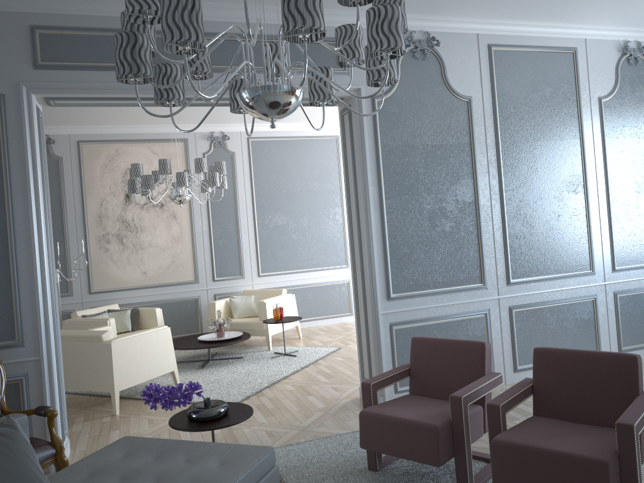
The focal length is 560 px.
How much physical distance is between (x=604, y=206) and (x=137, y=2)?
4.13 m

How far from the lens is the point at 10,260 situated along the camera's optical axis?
3.16 m

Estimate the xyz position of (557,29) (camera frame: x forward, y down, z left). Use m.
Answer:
(4.43, -1.61, -1.87)

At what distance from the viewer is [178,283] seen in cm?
698

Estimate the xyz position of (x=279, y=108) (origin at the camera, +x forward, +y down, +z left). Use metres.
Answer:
(1.88, -0.41, 0.14)

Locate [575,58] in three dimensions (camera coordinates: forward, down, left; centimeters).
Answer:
(449, -139, -204)

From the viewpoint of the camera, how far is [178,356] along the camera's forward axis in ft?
20.3

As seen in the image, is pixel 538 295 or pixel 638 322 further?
pixel 638 322

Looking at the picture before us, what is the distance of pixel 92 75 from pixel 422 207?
2.33 meters

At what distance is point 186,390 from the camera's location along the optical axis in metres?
2.67

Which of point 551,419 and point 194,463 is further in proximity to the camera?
point 551,419

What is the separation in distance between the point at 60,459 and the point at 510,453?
7.13 feet

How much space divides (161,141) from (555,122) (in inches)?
182

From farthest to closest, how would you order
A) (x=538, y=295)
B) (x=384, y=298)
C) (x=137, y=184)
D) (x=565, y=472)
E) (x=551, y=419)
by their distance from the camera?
(x=137, y=184), (x=538, y=295), (x=384, y=298), (x=551, y=419), (x=565, y=472)

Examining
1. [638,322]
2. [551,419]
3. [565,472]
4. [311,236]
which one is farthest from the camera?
[311,236]

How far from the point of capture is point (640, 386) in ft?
7.76

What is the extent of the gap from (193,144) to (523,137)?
425 centimetres

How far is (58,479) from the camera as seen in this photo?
86.0 inches

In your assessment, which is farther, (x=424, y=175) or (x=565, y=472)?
(x=424, y=175)

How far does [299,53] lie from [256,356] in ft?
10.9

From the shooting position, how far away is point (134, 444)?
2.50m

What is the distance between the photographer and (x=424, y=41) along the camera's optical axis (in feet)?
13.3

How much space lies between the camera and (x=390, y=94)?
13.0 feet
